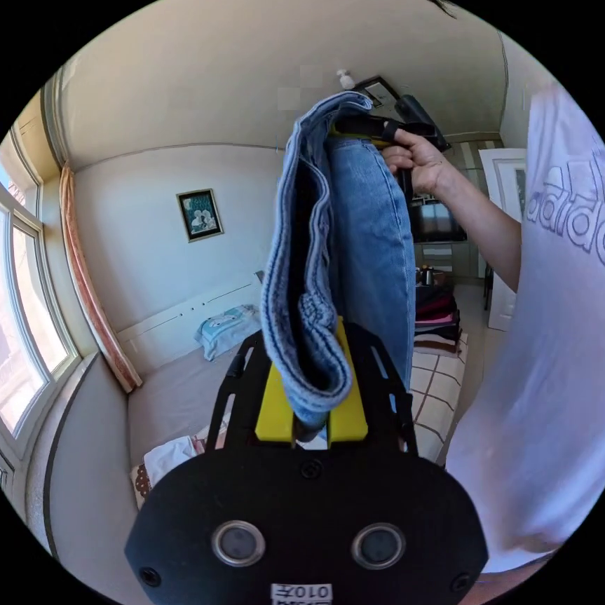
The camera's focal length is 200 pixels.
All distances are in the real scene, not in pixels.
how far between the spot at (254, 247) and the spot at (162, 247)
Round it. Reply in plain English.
The 3D distance between the spot at (254, 247) and the spot at (162, 247) comes to 137cm.
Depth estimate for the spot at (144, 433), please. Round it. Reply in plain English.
The distance from the camera to the spot at (144, 433) is 98cm.
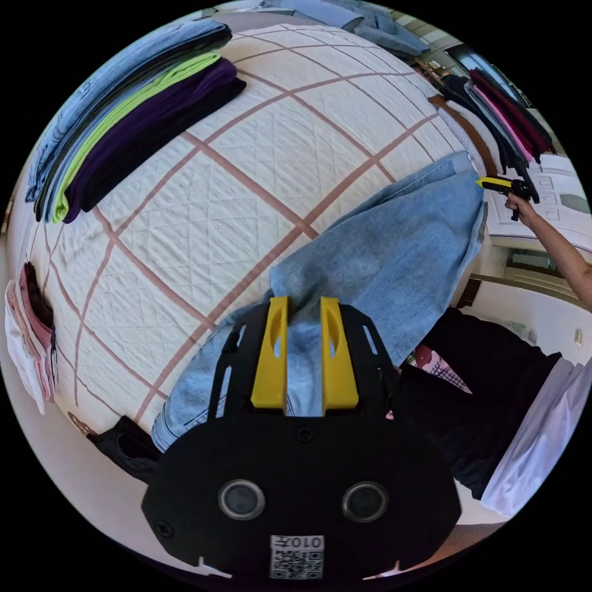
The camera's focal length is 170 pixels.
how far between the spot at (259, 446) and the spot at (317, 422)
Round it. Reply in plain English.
The 3D distance between the spot at (259, 446) and the spot at (317, 422) comes to 2cm.
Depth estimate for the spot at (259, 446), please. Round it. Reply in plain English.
The distance from the camera to the spot at (259, 446) is 4cm.
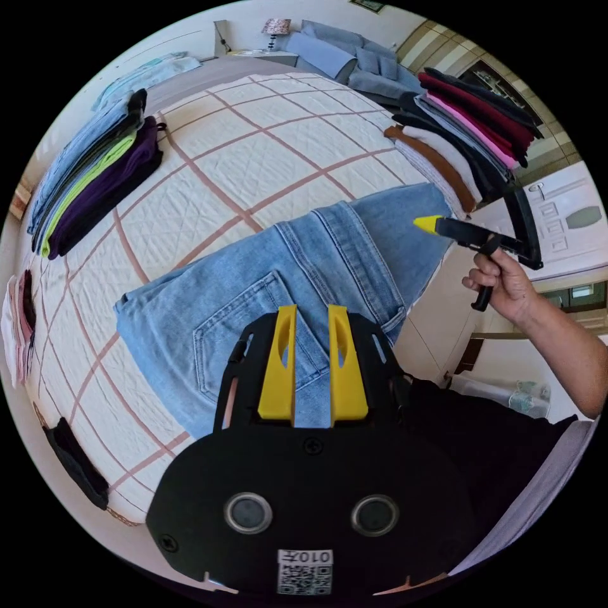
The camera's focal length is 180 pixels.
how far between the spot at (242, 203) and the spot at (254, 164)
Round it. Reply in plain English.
The 3D distance between the spot at (242, 203) and the spot at (254, 164) comes to 11cm.
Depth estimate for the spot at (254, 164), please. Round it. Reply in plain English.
The distance from the camera to the spot at (254, 164) is 30cm.
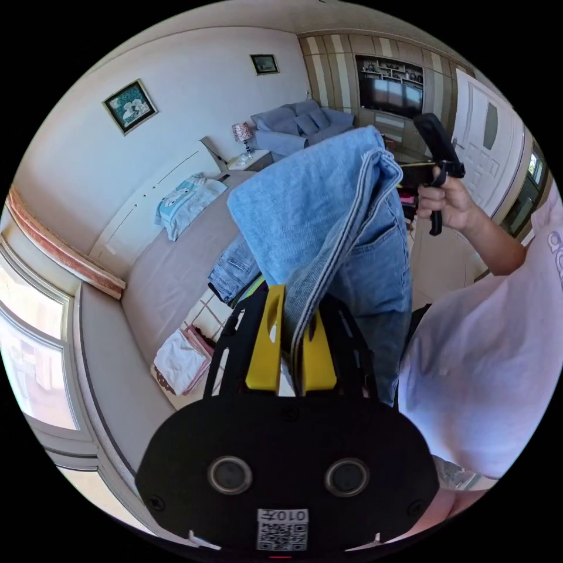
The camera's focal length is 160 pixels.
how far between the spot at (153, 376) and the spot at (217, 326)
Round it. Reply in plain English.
The 3D distance between the spot at (153, 376) and the spot at (217, 326) comes to 76cm.
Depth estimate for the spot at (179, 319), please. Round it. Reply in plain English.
The distance from the camera to the spot at (179, 319) is 113cm.
